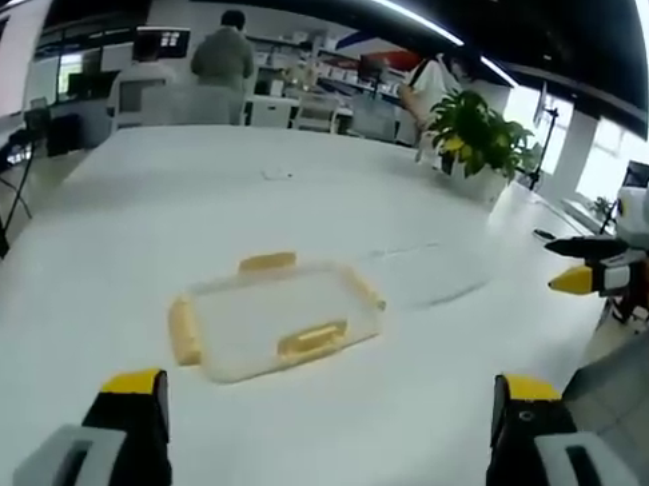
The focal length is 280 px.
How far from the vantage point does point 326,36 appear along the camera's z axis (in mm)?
4528

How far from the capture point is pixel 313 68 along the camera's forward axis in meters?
4.128

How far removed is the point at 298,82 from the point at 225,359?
186.26 inches

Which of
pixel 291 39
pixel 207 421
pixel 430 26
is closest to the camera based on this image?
pixel 207 421

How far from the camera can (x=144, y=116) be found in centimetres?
107.8

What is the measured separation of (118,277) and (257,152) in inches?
21.65

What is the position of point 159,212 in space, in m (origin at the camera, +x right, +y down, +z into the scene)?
(-0.243, -0.044, 0.362)

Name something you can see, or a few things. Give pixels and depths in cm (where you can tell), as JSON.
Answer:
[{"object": "desk", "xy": [311, 182], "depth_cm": 58.7}, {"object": "container", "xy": [274, 319], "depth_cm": 24.9}, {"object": "windows", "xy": [605, 155]}]

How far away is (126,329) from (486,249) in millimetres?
579

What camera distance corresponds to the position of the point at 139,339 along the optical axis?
0.189m

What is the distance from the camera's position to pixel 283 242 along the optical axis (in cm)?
36.3

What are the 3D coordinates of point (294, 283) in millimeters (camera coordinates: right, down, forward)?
(-32, 44, 299)

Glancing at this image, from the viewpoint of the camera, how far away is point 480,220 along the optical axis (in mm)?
627

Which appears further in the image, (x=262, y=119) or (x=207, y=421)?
(x=262, y=119)

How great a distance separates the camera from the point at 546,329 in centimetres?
30.0

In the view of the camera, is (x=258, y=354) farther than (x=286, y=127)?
No

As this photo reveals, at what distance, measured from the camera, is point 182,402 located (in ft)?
0.518

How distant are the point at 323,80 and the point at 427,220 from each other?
5066 millimetres
